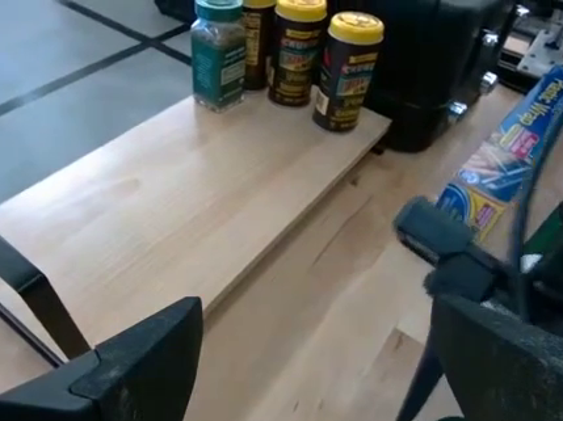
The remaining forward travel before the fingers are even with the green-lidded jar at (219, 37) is 34.9 cm.
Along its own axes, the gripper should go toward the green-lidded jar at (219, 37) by 6.3 cm left and 9.9 cm up.
